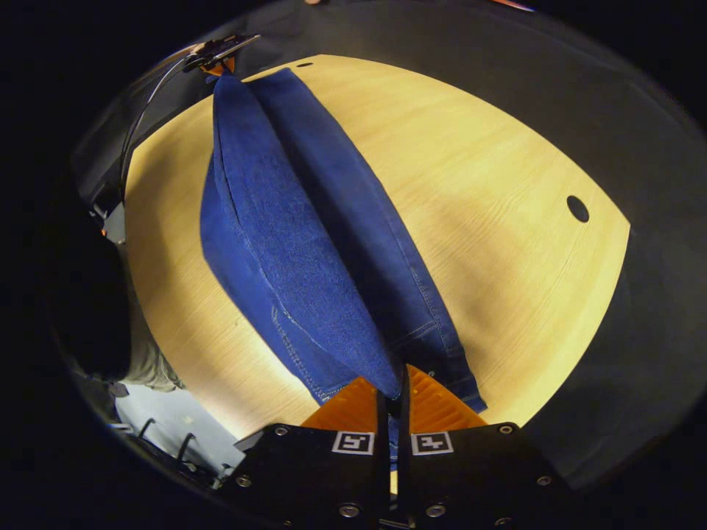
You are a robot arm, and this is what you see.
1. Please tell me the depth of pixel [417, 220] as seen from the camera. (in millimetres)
254mm
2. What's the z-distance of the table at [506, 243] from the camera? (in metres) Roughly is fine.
0.24m
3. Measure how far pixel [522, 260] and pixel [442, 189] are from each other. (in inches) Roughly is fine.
6in
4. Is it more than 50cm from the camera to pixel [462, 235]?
no
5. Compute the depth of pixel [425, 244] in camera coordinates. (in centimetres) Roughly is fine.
24cm
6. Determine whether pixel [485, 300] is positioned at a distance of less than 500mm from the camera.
yes
